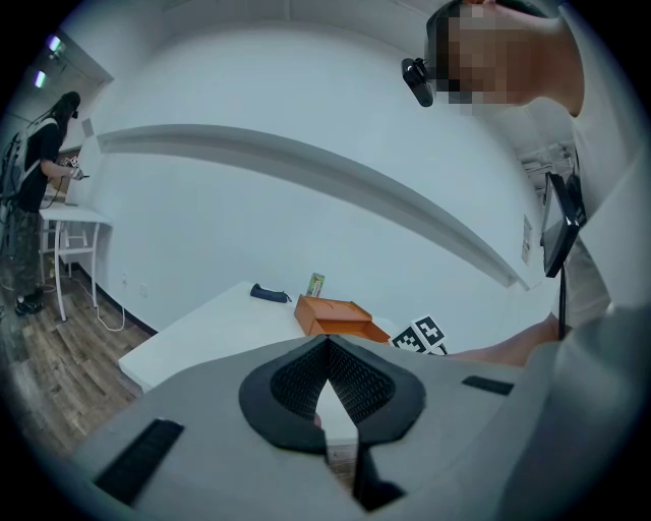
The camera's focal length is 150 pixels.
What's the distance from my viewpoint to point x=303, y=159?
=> Roughly 78.8cm from the viewpoint.
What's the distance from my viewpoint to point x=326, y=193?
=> Roughly 83.6cm from the viewpoint.
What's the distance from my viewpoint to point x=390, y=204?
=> Roughly 89.2cm from the viewpoint.
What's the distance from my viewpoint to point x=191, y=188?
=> Roughly 71.4cm from the viewpoint.
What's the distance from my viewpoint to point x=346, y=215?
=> Roughly 86.3cm from the viewpoint.
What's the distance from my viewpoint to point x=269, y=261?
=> Roughly 83.0cm from the viewpoint.
